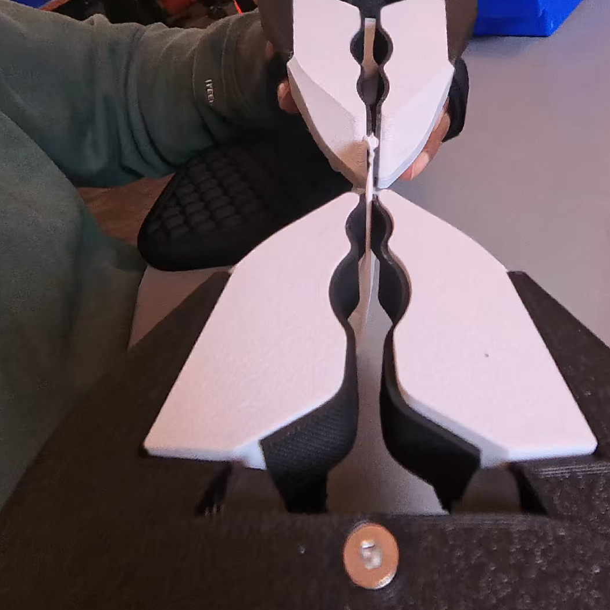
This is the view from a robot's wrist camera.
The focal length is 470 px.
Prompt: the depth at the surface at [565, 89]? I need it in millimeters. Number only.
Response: 249

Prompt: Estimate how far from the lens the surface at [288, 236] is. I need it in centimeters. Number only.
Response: 10.7

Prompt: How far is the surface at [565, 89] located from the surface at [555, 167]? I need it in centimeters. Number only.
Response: 7.0

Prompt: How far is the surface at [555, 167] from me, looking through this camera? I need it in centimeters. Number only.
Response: 22.3

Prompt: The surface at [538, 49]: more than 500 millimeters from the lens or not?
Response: no

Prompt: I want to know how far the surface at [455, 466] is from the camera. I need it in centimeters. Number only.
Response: 7.1

